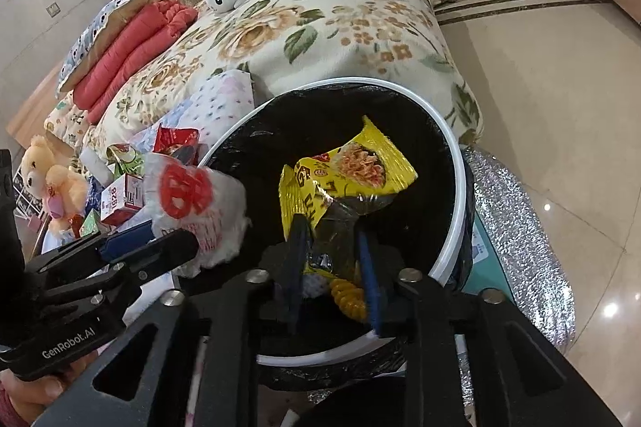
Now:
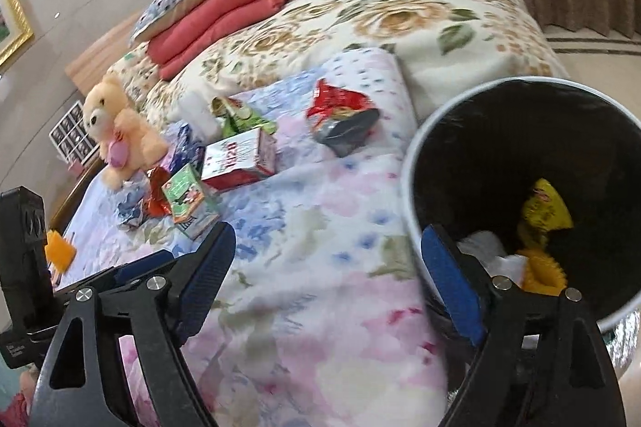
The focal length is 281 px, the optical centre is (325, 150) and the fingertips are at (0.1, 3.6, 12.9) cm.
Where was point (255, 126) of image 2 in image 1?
[132, 169]
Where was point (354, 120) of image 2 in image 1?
[178, 157]
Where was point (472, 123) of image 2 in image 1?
[256, 143]
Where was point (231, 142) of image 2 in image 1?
[113, 187]
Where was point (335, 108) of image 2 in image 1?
[171, 147]
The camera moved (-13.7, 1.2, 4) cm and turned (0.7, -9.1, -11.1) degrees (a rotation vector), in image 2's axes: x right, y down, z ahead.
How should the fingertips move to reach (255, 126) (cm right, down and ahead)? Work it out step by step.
Same point in image 1: (132, 169)
Lens distortion: too large to triangulate
Estimated depth: about 35.0 cm
Right of the camera: about -8.9 cm
Down from the camera: about -3.1 cm
From the fingertips = (right, down, depth) - fingertips = (-8.9, -3.1, 35.0) - (0.1, 3.6, 12.9) = (-9.0, -6.7, 22.1) cm
Between the fingers? no
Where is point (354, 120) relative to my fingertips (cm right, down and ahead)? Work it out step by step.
Same point in image 1: (178, 157)
Lens distortion: too large to triangulate
Estimated depth: about 24.1 cm
Right of the camera = (x - centre x) * depth / focal length = (354 - 325) * 24.1 / 281 = 2.5 cm
Down from the camera = (y - centre y) * depth / focal length = (120 - 150) * 24.1 / 281 = -2.6 cm
From the fingertips = (right, down, depth) - fingertips = (2.5, -2.6, 24.1) - (0.1, 3.6, 12.9) = (2.4, -6.2, 11.2) cm
Between the fingers? no
